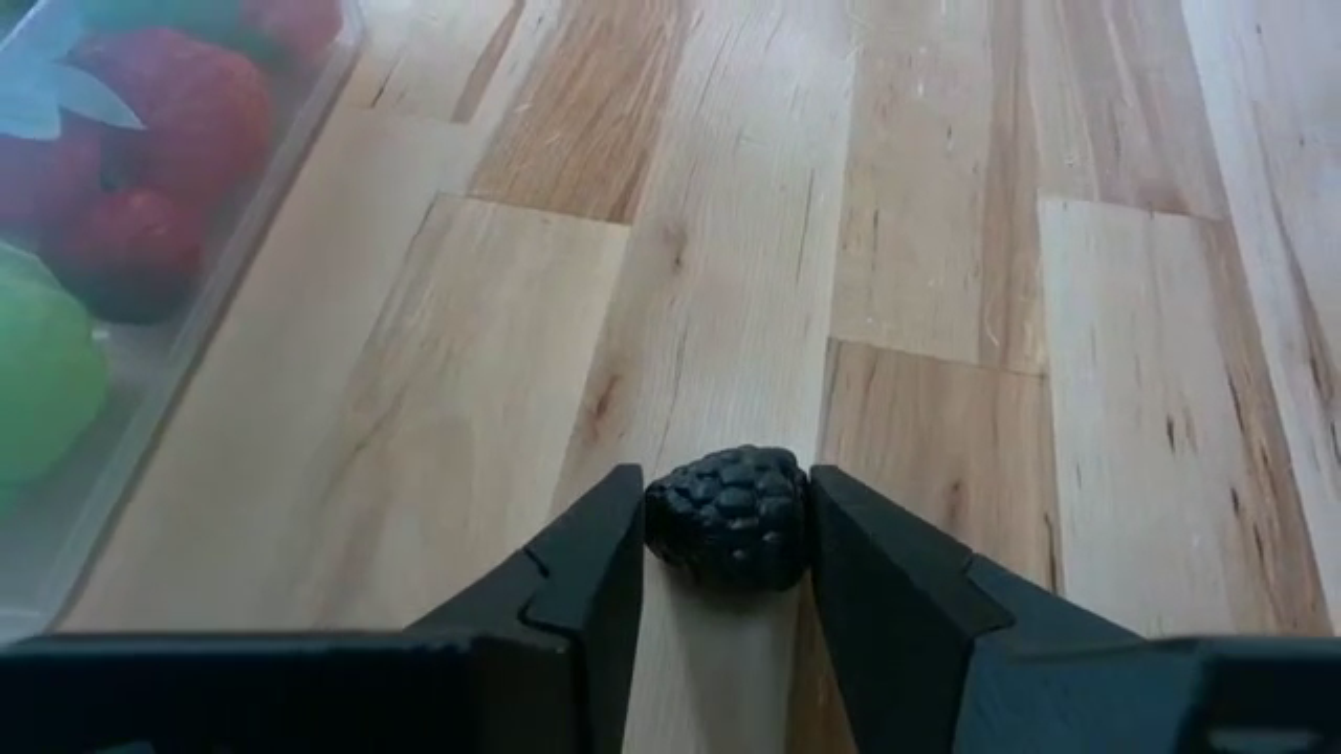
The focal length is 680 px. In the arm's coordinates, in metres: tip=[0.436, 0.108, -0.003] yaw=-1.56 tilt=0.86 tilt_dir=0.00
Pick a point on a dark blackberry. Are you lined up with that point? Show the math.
Dark blackberry: pixel (730, 520)
Spot straight below the gripper: (738, 502)
Offset right in the image ≈ -0.002 m
Offset up in the image ≈ -0.005 m
Image right, in the arm's axes = (cos(yaw), sin(yaw)) = (cos(-1.56), sin(-1.56)) = (0.011, -1.000)
Image up, in the arm's axes = (-sin(yaw), cos(yaw)) = (1.000, 0.011)
Move = offset right * image right + offset up * image up = -0.002 * (0.011, -1.000) + (-0.005) * (1.000, 0.011) = (-0.005, 0.002) m
New position = tip + move = (0.436, 0.108) + (-0.005, 0.002) = (0.431, 0.110) m
Distance to move = sqrt((-0.005)^2 + 0.002^2) = 0.005 m
Lined up (within 0.02 m)? 0.005 < 0.02, so yes
